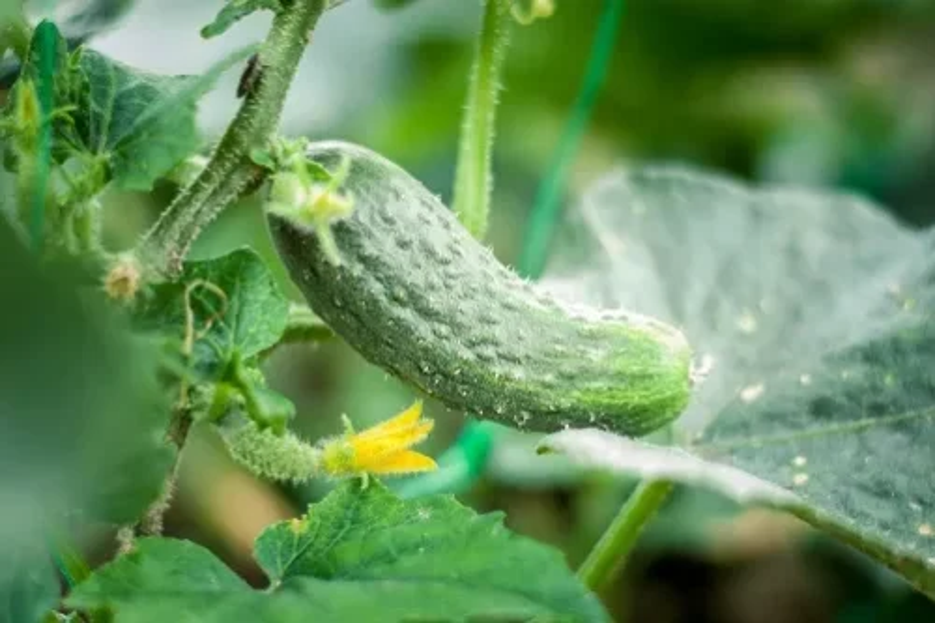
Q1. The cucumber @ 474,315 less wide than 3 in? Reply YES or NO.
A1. YES

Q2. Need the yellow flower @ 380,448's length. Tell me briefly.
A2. Somewhere around 1.0 in.

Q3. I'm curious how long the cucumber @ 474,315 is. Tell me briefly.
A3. It's 4.3 in long.

